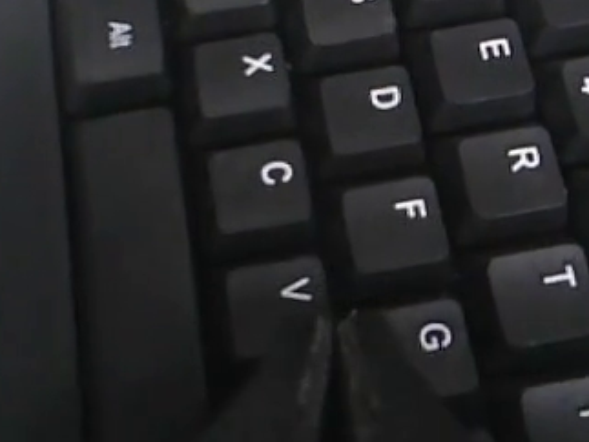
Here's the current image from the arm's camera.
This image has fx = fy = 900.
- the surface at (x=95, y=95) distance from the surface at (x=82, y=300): 3.3 cm
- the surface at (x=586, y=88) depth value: 13.9 cm
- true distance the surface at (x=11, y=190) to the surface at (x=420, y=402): 8.1 cm
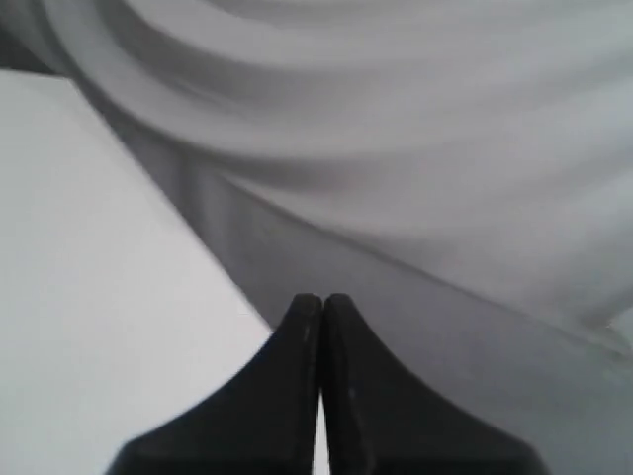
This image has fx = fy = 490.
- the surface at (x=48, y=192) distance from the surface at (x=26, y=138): 9.7 cm
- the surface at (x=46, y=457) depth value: 43.5 cm
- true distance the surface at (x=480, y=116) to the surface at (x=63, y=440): 53.5 cm
